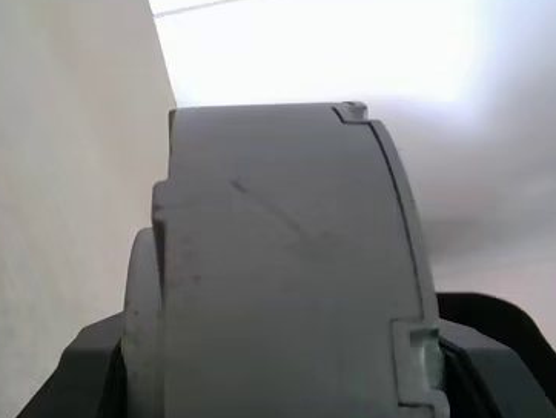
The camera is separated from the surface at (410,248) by 75 millimeters.
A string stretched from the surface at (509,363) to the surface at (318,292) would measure 28 millimeters.
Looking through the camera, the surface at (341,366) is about 66 millimeters away.
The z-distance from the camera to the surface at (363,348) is 67 millimeters.
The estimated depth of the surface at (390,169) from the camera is 83 millimeters.
